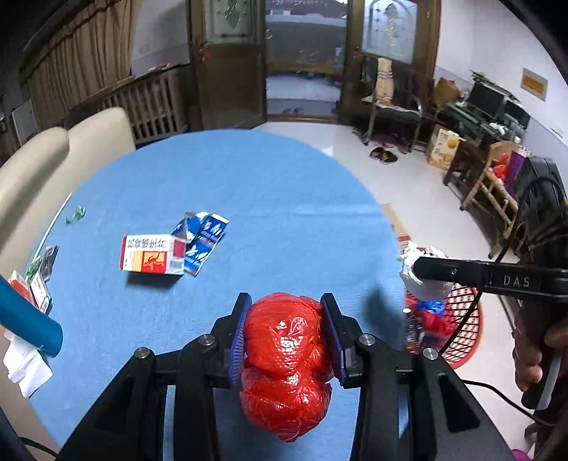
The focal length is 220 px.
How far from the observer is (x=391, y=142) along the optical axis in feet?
6.706

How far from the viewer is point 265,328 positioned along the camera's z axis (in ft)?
0.294

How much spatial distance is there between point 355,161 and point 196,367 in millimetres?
1885

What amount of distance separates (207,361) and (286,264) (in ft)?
0.709

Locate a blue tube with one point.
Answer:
[25,319]

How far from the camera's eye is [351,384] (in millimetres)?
64

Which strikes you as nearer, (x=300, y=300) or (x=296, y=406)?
(x=296, y=406)

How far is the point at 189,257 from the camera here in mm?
278

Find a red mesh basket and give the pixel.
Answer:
(474, 329)

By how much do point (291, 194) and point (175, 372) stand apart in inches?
13.56

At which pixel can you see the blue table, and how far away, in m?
(249, 184), 0.395 m

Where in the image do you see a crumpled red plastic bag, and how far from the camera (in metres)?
(286, 365), 0.080 metres

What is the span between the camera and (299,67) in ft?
6.054

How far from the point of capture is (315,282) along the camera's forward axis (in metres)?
0.264

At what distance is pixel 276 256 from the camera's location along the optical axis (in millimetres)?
290

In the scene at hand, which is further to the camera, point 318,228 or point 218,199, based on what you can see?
point 218,199

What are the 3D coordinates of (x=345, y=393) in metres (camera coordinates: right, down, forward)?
(0.063, 0.152, 0.176)

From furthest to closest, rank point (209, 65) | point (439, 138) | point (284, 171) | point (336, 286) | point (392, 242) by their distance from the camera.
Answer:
point (439, 138)
point (209, 65)
point (284, 171)
point (392, 242)
point (336, 286)

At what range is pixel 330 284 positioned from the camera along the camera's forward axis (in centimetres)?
26.2

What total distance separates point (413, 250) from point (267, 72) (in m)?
2.605

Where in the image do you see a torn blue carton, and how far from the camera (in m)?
[202,241], 0.293 m

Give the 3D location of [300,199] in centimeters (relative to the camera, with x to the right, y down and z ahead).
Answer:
(3.0, -7.6, 36.9)

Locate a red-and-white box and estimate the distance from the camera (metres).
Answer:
(153, 259), 0.225 metres
